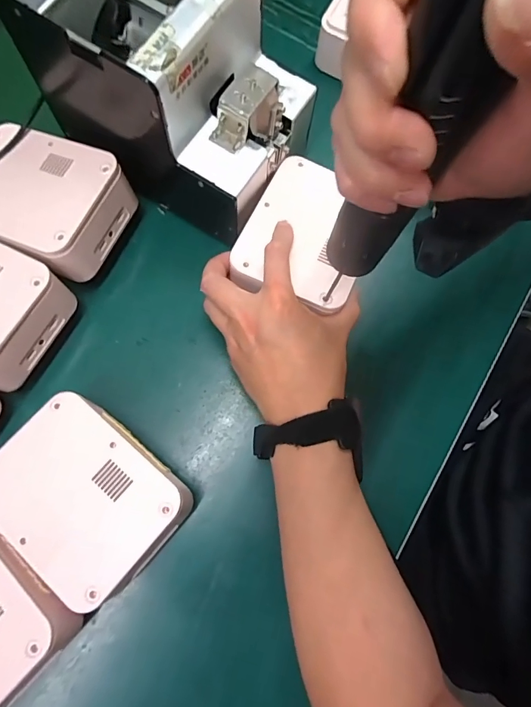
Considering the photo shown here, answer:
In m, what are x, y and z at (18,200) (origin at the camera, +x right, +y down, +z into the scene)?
(-0.193, -0.118, 0.334)

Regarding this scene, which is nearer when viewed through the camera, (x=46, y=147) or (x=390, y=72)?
(x=390, y=72)

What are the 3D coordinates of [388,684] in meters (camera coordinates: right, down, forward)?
(0.070, 0.188, 0.221)

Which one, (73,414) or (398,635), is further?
(73,414)

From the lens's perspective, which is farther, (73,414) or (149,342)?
(149,342)

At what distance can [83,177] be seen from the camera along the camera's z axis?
0.335 m

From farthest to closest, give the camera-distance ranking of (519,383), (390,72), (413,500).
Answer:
(519,383) → (413,500) → (390,72)

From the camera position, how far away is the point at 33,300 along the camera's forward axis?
30.9cm

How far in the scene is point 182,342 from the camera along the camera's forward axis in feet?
1.191

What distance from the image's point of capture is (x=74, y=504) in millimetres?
279

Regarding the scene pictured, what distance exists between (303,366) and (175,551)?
191 millimetres

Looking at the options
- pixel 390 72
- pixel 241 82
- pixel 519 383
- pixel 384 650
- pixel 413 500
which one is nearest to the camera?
pixel 390 72

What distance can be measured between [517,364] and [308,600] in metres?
0.396

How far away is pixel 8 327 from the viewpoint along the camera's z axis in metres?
0.300

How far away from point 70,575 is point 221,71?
378 mm

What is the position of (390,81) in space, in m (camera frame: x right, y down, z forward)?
(0.040, -0.087, 0.136)

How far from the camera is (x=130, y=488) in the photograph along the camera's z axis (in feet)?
0.919

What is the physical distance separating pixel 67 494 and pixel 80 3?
13.26 inches

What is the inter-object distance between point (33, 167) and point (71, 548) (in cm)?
29.4

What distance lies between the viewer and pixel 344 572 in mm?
255

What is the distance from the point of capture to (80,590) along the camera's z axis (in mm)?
258

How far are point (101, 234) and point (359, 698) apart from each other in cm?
37.0

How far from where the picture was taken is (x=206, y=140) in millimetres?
323
